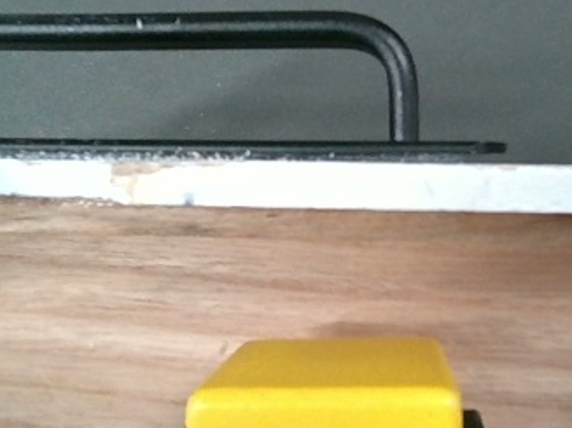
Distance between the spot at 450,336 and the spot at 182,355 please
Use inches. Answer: 3.2 inches
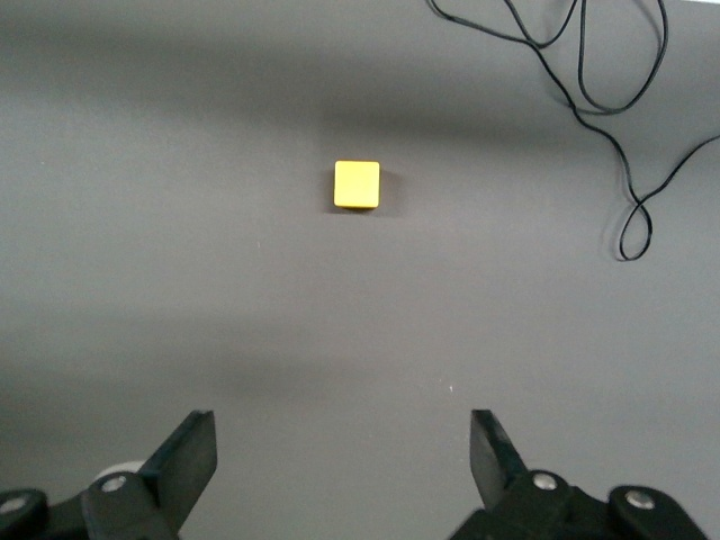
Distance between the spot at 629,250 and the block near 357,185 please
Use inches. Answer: 13.9 inches
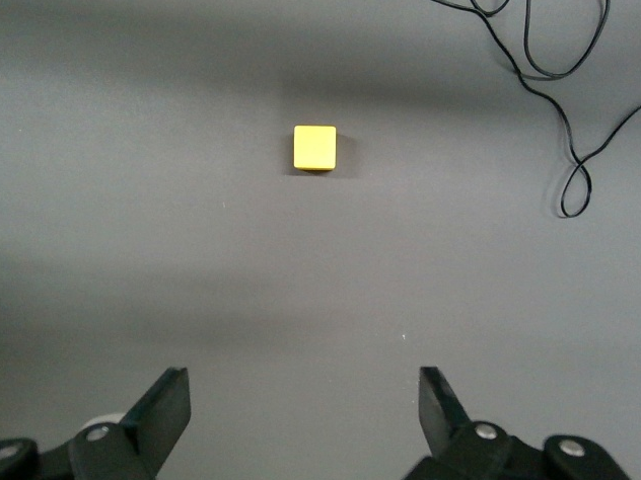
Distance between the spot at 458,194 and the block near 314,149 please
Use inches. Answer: 8.0 inches
